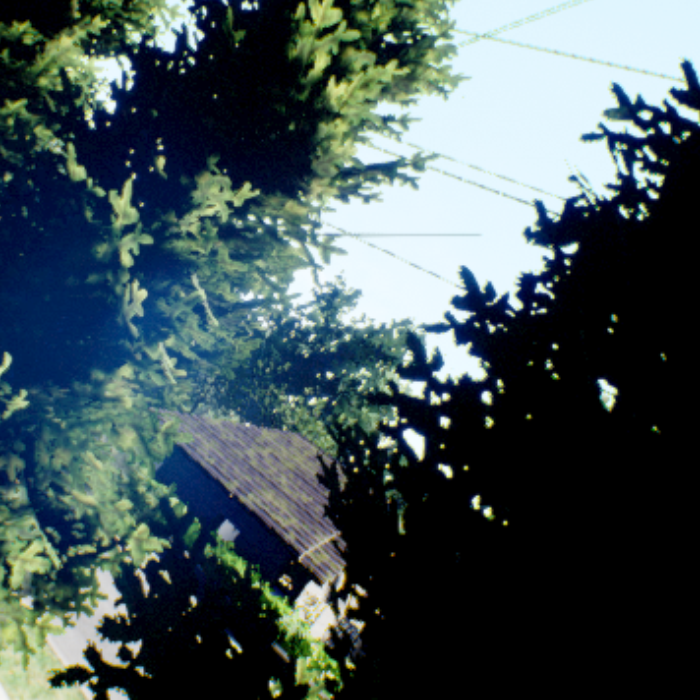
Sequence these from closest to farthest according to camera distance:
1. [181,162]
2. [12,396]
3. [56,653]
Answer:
[12,396]
[181,162]
[56,653]

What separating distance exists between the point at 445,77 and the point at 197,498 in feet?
74.7

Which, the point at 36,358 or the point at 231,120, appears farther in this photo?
the point at 231,120

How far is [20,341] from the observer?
6140 mm

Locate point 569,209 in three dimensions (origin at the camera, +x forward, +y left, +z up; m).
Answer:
(5.80, -1.86, 1.24)

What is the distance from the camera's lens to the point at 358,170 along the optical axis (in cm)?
797

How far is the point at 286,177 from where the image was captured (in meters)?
7.34

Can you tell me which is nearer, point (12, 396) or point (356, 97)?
point (12, 396)

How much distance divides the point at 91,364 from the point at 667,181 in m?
5.33

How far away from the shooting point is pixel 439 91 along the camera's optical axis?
8.62m

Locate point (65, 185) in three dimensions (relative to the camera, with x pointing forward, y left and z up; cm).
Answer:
(563, 273, 158)

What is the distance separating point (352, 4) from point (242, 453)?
24623 millimetres

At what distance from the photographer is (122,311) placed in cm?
564

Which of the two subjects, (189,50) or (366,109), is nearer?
(366,109)

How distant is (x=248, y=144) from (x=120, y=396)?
3.13 m

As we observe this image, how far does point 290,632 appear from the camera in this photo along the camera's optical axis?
70.6 ft

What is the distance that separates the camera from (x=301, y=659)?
22.1 ft

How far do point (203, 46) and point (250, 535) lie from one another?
22.4 meters

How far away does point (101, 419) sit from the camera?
5.16 metres

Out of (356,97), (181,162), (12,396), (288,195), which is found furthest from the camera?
(288,195)

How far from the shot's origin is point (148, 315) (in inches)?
250

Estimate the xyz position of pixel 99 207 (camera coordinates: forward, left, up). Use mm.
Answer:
(6648, 2815, 1605)

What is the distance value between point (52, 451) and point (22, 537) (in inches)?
31.9
